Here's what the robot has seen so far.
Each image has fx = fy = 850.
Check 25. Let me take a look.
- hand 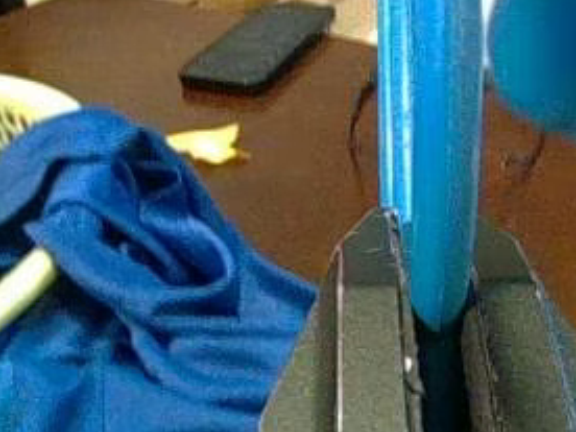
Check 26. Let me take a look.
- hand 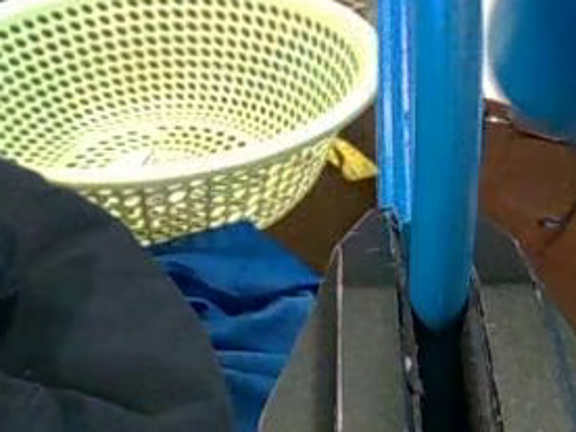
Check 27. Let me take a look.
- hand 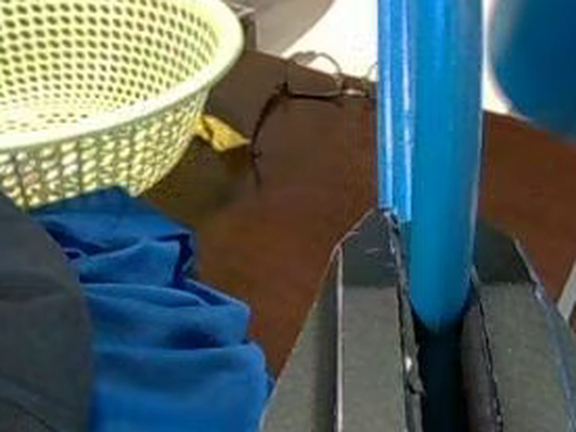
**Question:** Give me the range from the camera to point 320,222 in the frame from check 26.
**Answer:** 50.4 cm, roughly.

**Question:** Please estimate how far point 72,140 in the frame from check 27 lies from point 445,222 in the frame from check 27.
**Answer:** It's about 40.7 cm.

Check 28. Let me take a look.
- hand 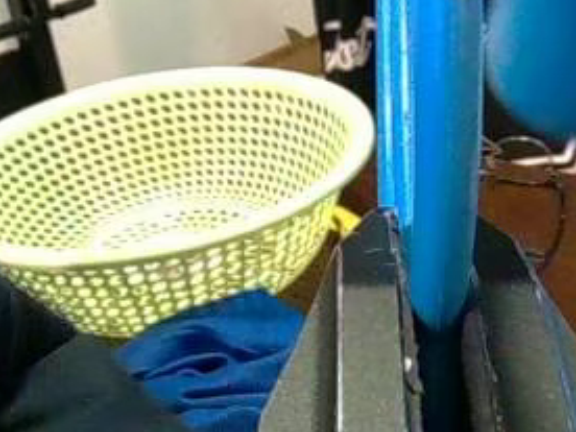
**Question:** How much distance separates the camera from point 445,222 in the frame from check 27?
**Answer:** Approximately 7.8 cm.

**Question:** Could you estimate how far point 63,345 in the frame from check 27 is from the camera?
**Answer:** It's about 29.1 cm away.

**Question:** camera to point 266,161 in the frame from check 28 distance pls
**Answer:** It's about 69.1 cm away.

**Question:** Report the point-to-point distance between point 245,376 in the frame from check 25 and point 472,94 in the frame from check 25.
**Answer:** Best guess: 22.9 cm.

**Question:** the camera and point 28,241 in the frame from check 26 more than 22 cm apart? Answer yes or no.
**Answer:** Yes.

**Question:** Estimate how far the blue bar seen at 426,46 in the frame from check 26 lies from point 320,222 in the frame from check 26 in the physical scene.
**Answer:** Somewhere around 43.4 cm.

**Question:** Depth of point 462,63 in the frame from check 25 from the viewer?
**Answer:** It's roughly 7.1 cm from the lens.

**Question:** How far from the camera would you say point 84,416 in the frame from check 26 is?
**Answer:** About 24.0 cm from the camera.

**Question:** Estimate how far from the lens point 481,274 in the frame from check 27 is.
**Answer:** Depth: 8.6 cm.

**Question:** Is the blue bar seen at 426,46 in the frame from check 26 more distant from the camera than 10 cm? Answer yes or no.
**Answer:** No.

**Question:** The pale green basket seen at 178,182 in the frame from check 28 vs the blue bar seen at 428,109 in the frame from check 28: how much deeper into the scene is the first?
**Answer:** The pale green basket seen at 178,182 in the frame from check 28 is farther by 64.7 cm.

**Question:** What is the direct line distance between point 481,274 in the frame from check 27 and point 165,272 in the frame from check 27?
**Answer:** ~36.5 cm

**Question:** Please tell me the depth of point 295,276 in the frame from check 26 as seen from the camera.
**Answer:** Close to 42.8 cm.

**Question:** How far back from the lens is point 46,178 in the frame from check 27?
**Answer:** 47.5 cm or so.

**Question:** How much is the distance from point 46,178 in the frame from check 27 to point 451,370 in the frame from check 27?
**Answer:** Best guess: 42.1 cm.

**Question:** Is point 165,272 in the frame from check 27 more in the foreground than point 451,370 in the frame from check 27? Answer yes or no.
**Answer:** No.

